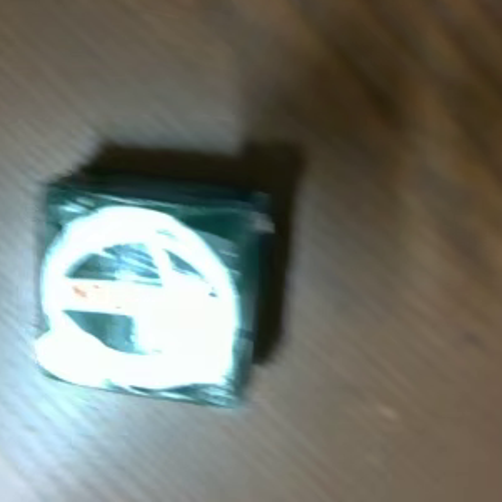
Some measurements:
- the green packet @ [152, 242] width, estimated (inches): 2.5
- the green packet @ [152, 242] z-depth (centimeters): 14.9
